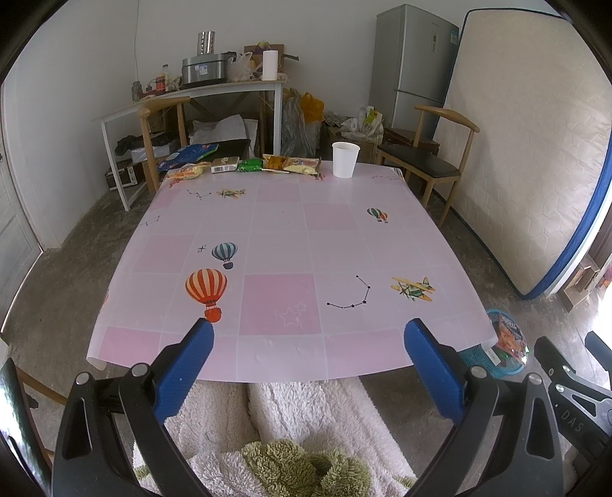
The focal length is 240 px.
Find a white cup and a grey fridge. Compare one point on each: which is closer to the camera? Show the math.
White cup: at (345, 152), depth ≈ 53.0 cm
Grey fridge: at (404, 82), depth ≈ 136.7 cm
Comparison: 53.0 < 136.7
Answer: white cup
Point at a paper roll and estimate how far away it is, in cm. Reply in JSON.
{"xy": [271, 56], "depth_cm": 81.9}
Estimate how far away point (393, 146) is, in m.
1.154
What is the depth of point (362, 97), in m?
1.941
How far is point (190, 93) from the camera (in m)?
0.871
